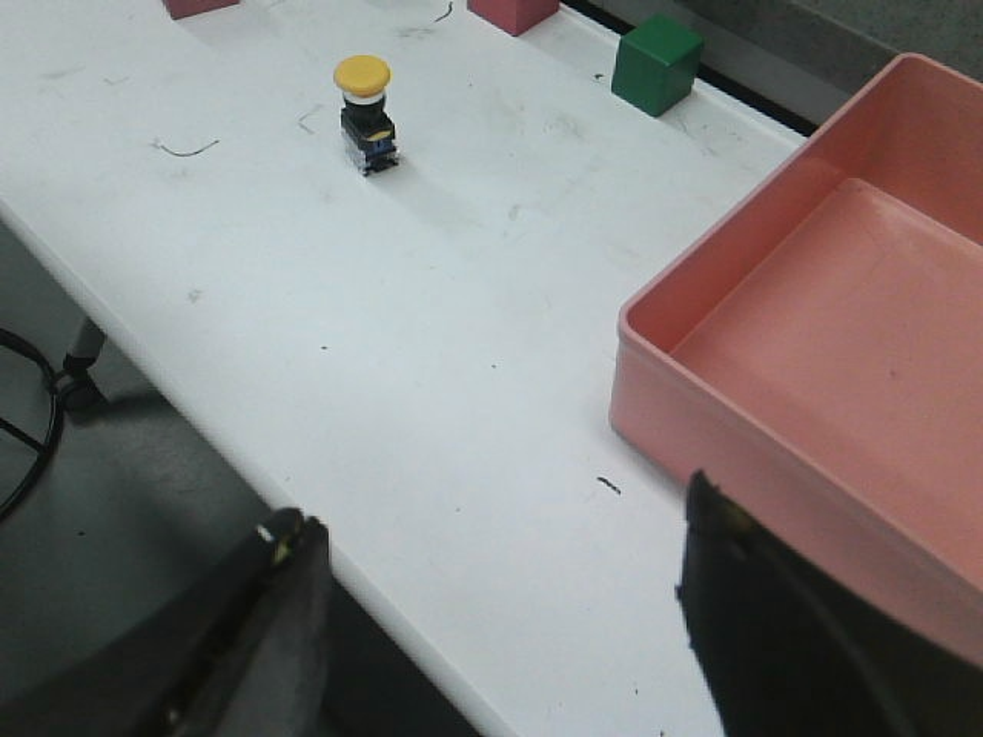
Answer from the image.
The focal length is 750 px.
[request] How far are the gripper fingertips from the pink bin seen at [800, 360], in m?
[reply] 0.410 m
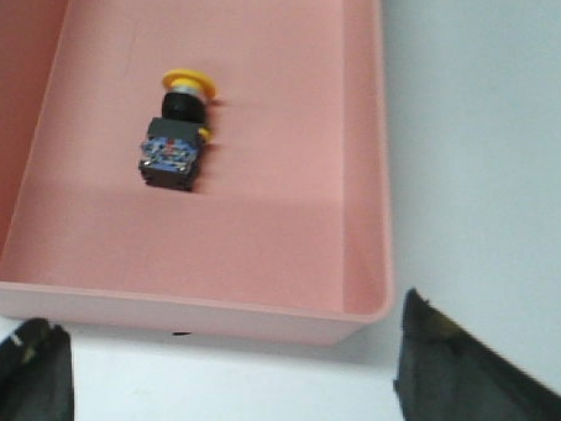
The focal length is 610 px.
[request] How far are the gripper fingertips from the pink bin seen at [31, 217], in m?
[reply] 0.316 m
